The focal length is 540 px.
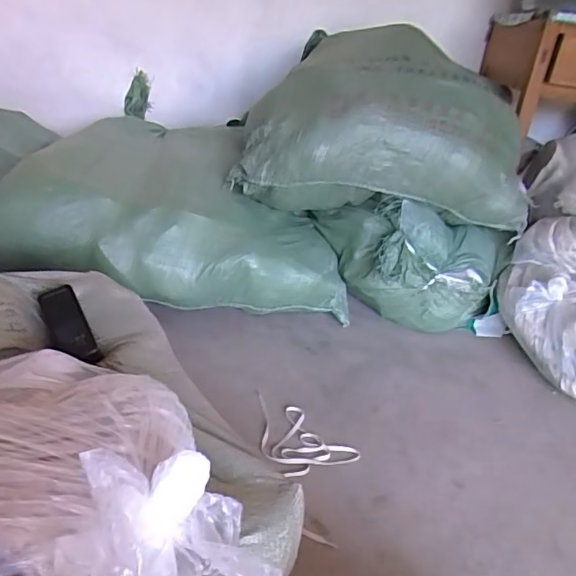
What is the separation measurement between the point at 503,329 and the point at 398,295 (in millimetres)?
346

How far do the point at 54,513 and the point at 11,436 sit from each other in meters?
0.121

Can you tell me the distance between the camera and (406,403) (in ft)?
3.763

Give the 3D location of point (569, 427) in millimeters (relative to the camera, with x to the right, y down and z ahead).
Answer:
(610, 302, 1157)

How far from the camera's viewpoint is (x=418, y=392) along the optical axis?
3.888ft

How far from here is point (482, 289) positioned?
4.554 ft

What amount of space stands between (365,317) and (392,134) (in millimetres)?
513

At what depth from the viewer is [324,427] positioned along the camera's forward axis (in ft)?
3.467

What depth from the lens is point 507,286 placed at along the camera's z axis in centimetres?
140.4

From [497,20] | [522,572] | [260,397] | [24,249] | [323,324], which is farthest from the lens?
[497,20]

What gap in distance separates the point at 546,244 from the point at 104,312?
3.643 feet

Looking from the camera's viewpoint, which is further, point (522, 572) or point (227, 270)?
point (227, 270)

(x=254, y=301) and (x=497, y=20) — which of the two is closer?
(x=254, y=301)

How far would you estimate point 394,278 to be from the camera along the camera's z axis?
4.197ft

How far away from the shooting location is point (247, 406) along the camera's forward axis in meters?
1.077

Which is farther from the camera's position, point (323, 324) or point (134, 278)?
point (323, 324)

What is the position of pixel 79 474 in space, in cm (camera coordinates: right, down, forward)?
(-16.2, 14.5, 41.7)

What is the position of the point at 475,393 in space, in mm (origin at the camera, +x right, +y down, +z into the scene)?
(428, 241, 1220)

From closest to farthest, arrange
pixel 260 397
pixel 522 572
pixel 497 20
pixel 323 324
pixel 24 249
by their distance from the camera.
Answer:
pixel 522 572 → pixel 260 397 → pixel 24 249 → pixel 323 324 → pixel 497 20

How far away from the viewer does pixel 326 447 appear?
39.14 inches

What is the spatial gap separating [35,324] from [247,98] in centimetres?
177.6

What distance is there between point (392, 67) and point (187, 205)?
651mm

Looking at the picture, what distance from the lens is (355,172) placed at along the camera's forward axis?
4.300 ft
